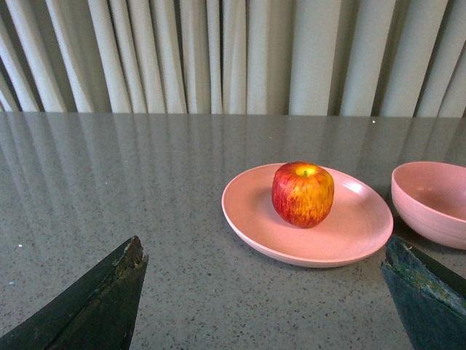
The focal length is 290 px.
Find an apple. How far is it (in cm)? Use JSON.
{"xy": [303, 186], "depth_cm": 30.5}
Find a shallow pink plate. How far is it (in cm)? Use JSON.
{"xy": [357, 229], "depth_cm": 33.3}
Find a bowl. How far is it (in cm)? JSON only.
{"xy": [427, 189], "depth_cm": 37.9}
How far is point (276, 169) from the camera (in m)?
0.42
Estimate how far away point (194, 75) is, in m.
0.68
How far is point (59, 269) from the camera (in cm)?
28.6
